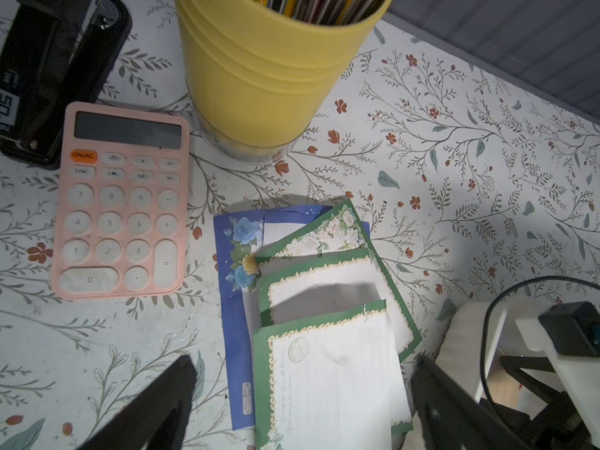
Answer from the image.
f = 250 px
| the black stapler left/right from fingers | Left: 17 cm. |
| lateral correction for the stationery paper at (321, 358) | Right. |
| required lateral move for the calculator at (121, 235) | Left. |
